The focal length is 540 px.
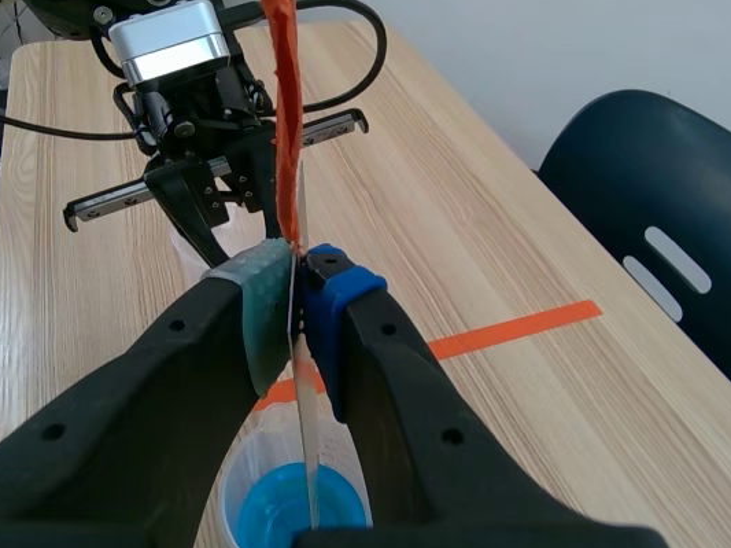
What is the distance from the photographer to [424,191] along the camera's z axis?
2.052 feet

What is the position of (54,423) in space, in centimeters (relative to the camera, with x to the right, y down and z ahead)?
(-3.8, 1.8, 6.5)

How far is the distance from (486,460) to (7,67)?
1403 millimetres

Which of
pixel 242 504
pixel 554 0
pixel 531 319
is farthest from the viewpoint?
pixel 554 0

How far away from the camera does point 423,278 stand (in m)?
0.533

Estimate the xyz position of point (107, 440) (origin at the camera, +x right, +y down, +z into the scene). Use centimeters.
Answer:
(-3.1, 2.0, 6.4)

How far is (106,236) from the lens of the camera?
526 millimetres

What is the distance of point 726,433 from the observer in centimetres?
44.9

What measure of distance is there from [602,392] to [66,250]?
510 mm

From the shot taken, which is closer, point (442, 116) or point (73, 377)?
point (73, 377)

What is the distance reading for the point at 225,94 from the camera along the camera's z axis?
282 mm

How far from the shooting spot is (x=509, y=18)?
3.286 ft

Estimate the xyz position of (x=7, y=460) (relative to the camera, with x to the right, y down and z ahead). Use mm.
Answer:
(-40, 21, 58)

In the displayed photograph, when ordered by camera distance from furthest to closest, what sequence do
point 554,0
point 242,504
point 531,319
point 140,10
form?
point 554,0, point 531,319, point 242,504, point 140,10

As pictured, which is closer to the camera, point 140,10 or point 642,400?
point 140,10

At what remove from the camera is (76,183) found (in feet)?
1.877

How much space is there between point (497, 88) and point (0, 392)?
1009 millimetres

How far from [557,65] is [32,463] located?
1.114m

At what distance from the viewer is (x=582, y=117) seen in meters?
0.739

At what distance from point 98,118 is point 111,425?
69.4 centimetres

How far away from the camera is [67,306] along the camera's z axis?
46.7 cm

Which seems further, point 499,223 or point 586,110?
point 586,110

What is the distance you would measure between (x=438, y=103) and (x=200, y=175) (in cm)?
54.9
